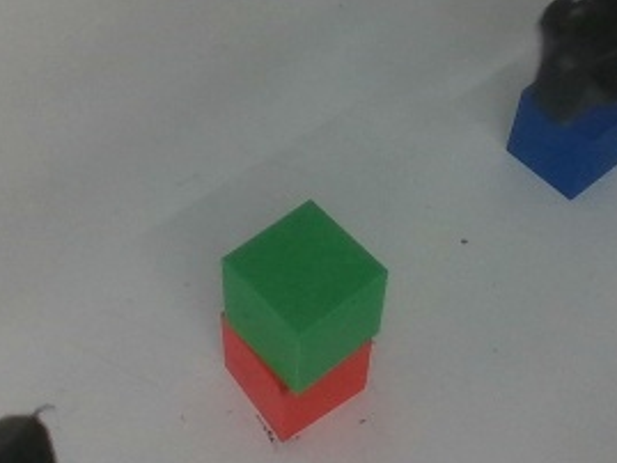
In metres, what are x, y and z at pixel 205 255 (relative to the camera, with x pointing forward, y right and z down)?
(0.555, -0.055, 0.013)

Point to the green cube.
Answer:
[303, 278]

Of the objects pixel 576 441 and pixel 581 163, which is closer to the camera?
pixel 576 441

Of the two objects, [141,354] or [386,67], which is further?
[386,67]

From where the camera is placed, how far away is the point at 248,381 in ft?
1.604

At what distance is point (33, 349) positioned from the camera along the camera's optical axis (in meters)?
0.523

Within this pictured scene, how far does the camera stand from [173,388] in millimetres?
510

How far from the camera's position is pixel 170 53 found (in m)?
0.643

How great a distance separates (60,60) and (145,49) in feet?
0.169

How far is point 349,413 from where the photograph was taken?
50.1 cm

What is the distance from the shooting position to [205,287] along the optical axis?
0.544 meters

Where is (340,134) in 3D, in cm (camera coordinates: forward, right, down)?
(60.5, 1.9, -5.7)

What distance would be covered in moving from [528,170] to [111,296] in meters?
0.243

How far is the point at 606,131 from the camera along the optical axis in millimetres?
541

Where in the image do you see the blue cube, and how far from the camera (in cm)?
[576,143], 54.6 cm

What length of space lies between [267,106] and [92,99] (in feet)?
0.339

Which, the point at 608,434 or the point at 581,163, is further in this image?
the point at 581,163

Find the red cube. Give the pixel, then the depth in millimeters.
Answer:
[310,393], 469 millimeters

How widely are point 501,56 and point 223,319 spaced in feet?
0.913

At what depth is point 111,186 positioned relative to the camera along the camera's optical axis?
583mm
